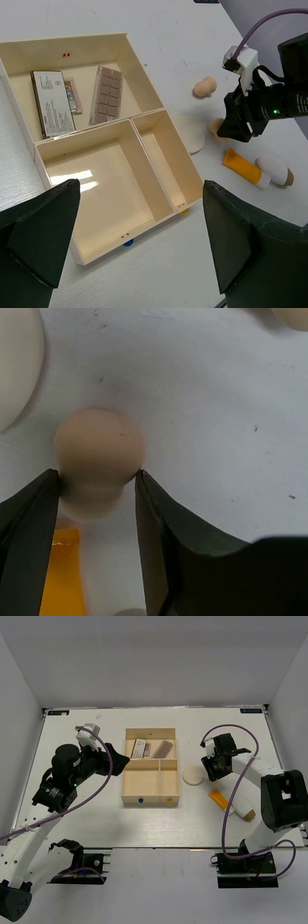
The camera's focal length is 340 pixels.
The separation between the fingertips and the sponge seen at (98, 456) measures 2.1 centimetres.
